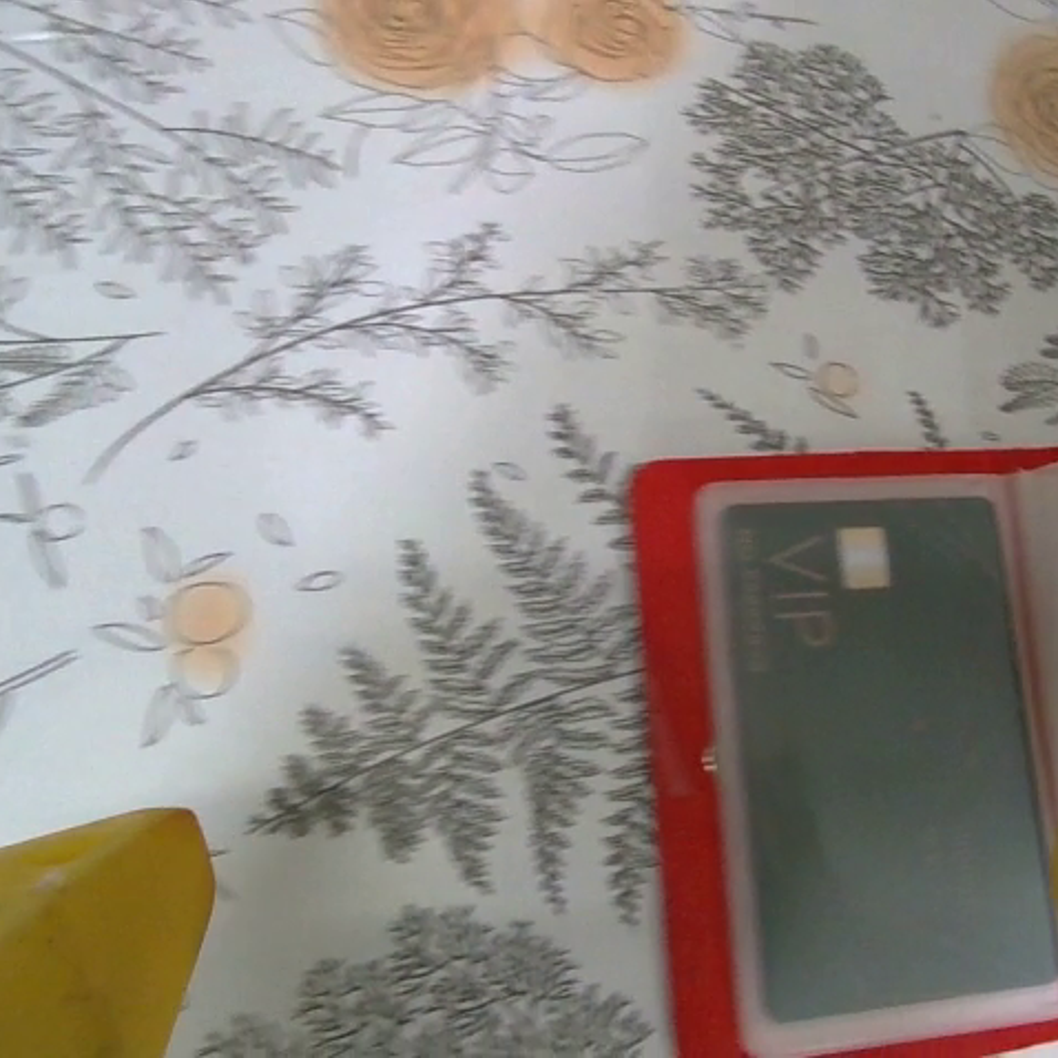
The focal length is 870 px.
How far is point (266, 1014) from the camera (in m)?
0.14
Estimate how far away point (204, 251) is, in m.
0.16
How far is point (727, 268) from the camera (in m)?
0.17
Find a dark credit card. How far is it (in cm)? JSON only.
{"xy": [875, 669], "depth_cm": 15.2}
